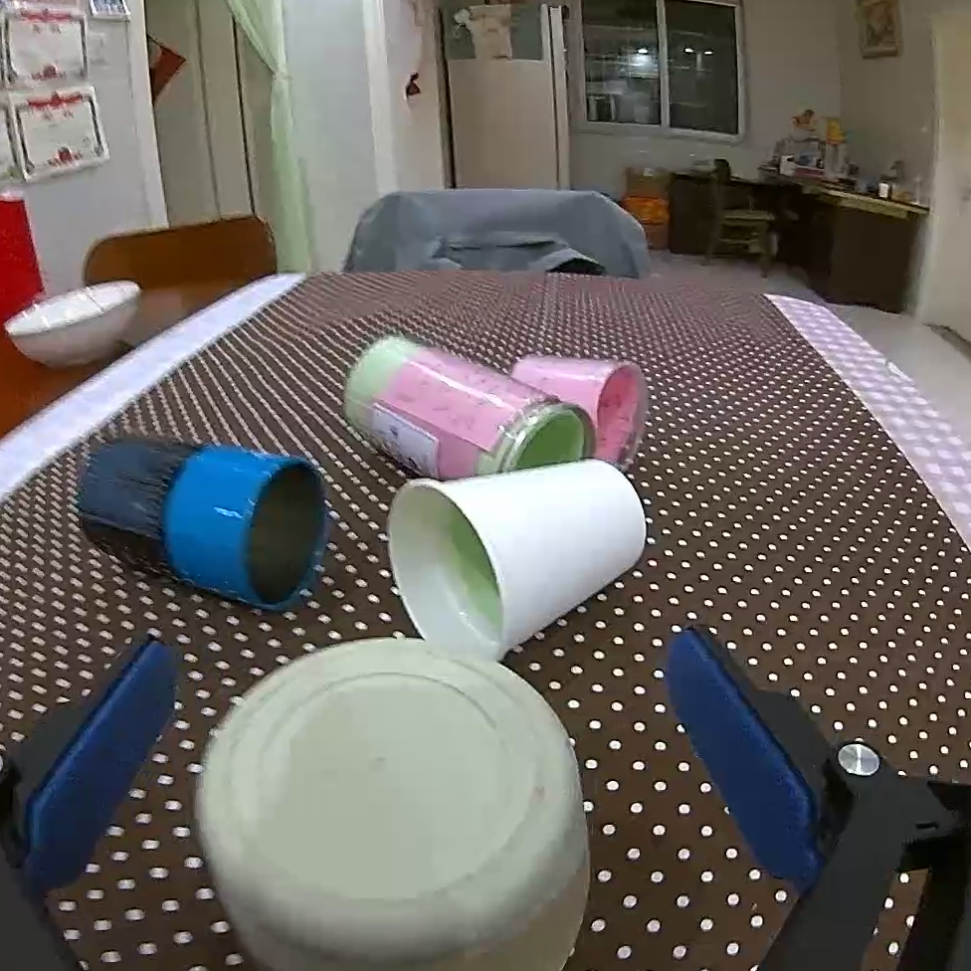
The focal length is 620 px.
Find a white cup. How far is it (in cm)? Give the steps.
Location: (469, 582)
Edge pixels: (394, 577), (643, 547)
Size in pixels = √((643 − 394)² + (577 − 547)²) = 251 px
Actual size ≈ 10.3 cm
Depth = focal length × actual size ÷ size in pixels = 620 × 10.3 ÷ 251 = 25.4 cm
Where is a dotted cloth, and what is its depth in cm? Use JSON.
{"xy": [795, 532], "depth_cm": 27.7}
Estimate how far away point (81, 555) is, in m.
0.297
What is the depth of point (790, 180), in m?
3.504
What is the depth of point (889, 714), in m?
0.172
